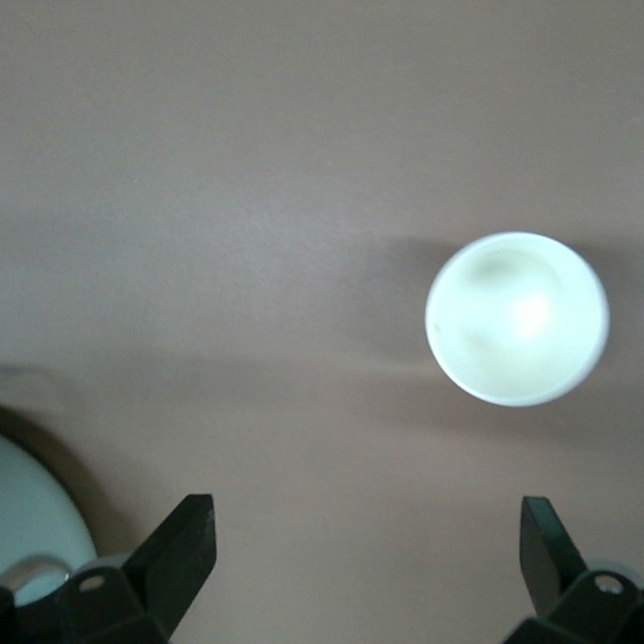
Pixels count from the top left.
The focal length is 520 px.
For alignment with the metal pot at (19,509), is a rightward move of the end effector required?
no
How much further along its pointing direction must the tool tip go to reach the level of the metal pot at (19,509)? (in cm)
That'd be 13.2 centimeters.
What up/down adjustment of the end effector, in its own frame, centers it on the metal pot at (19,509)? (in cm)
Move 5.6 centimeters down.
